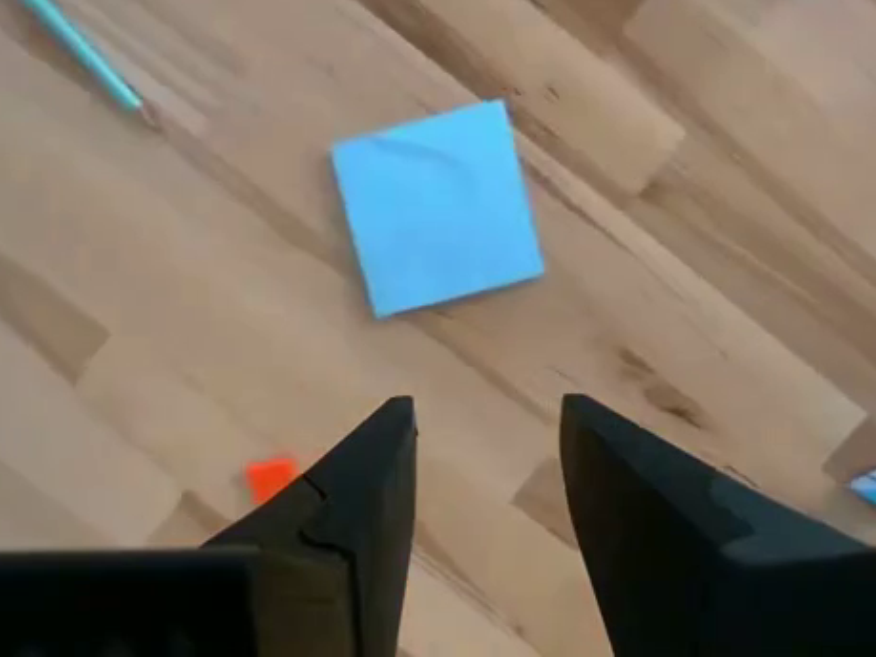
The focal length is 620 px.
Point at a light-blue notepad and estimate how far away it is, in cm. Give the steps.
Location: (439, 207)
Edge pixels: (349, 232), (526, 185)
Span in the image = √((526 - 349)² + (232 - 185)²) = 183 px
Actual span ≈ 7.8 cm
Distance from the camera = focal length × actual span / span in the image = 620 × 7.8 / 183 = 26.4 cm
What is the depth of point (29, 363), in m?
0.28
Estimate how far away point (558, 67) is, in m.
0.26
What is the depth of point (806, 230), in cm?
27.1
